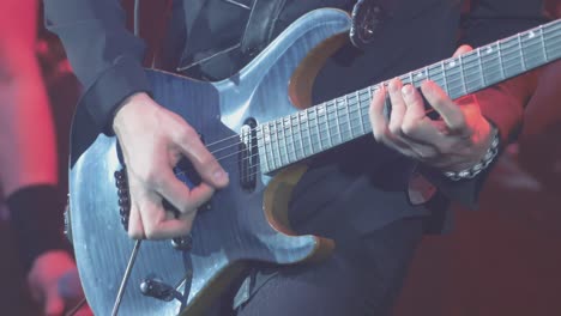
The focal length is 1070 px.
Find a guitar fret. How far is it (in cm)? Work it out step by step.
Position in the image: (273, 145)
Endpoints: (272, 122), (276, 166)
Span in pixels = sqrt((276 - 272)**2 + (166 - 122)**2) = 44 px
Physical span ~ 5.6 cm
Depth = focal length * physical span / span in pixels = 1070 * 5.6 / 44 = 136.2 cm
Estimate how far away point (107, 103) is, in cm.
139.6
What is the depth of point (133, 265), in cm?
142.4
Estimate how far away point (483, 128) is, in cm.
128.5
